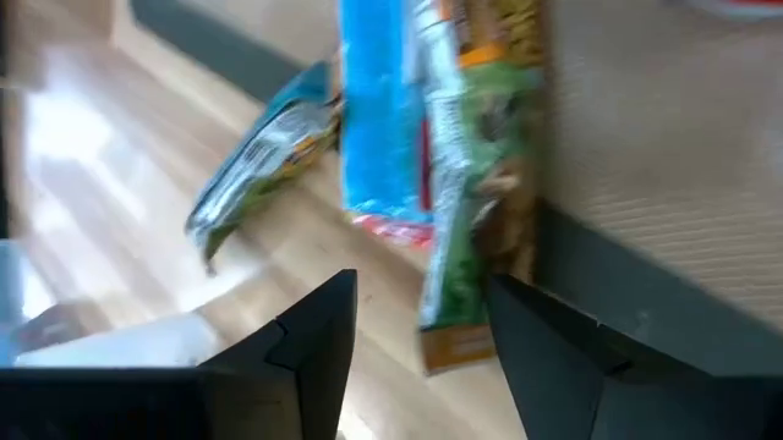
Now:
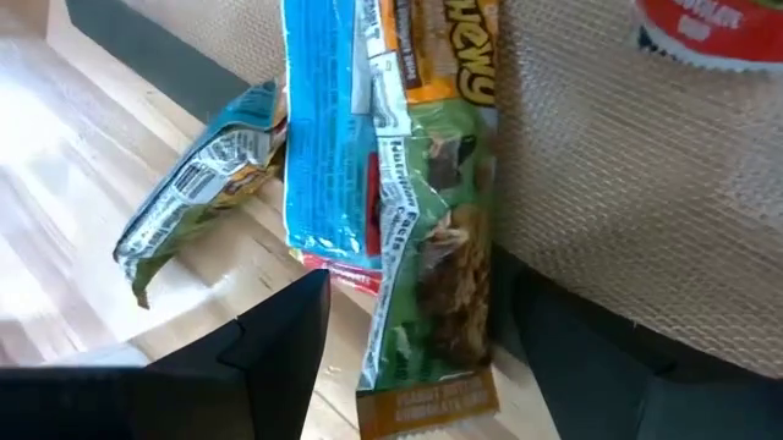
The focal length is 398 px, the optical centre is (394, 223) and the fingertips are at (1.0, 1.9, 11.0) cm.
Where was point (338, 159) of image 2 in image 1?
[394, 123]
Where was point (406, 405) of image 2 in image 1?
[463, 340]
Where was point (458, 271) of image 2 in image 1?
[507, 215]
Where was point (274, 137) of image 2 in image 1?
[333, 109]
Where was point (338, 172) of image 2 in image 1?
[393, 135]
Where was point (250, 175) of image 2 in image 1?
[310, 146]
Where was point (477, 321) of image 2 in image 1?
[523, 262]
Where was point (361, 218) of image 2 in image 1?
[416, 175]
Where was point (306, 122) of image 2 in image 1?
[363, 92]
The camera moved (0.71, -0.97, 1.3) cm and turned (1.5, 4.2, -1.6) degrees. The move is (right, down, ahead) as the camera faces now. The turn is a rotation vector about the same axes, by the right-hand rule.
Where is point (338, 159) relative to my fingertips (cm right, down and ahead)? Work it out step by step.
Same point in image 1: (394, 123)
Lens distortion: small
Corrected for the turn = (394, 123) rotated by (-1.5, -4.2, 1.6) degrees = (368, 133)
Shift in x = 368 - 338 = 30 px
Pixels from centre = 368 - 394 = -26 px
Depth = (focal length * move right - pixels from centre * move ahead) / shift = (398 * 0.71 - (-26) * 1.3) / 30 = (282.58 - (-33.8)) / 30 = 316.38 / 30 = 10.5 cm
Right of the camera = (x - centre x) * depth / focal length = (338 - 394) * 10.5 / 398 = -1.5 cm
Down from the camera = (y - centre y) * depth / focal length = (159 - 223) * 10.5 / 398 = -1.7 cm
Offset = (right, down, depth) - fingertips = (-1.5, -1.7, 10.5) - (1.0, 1.9, 11.0) = (-2.5, -3.6, -0.5) cm
Would closing now pinch that exact spot? no
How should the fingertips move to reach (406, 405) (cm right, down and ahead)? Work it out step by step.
Same point in image 1: (463, 340)
Lens distortion: small
Corrected for the turn = (463, 340) rotated by (-1.5, -4.2, 1.6) degrees = (430, 352)
Shift in y = 352 - 405 = -53 px
Pixels from centre = 352 - 223 = 129 px
Depth = (focal length * move down - pixels from centre * move ahead) / shift = (398 * (-0.97) - 129 * 1.3) / (-53) = (-386.06 - 167.7) / (-53) = -553.76 / (-53) = 10.4 cm
Right of the camera = (x - centre x) * depth / focal length = (406 - 394) * 10.4 / 398 = 0.3 cm
Down from the camera = (y - centre y) * depth / focal length = (405 - 223) * 10.4 / 398 = 4.8 cm
Offset = (right, down, depth) - fingertips = (0.3, 4.8, 10.4) - (1.0, 1.9, 11.0) = (-0.7, 2.9, -0.6) cm
Would closing now pinch that exact spot? no
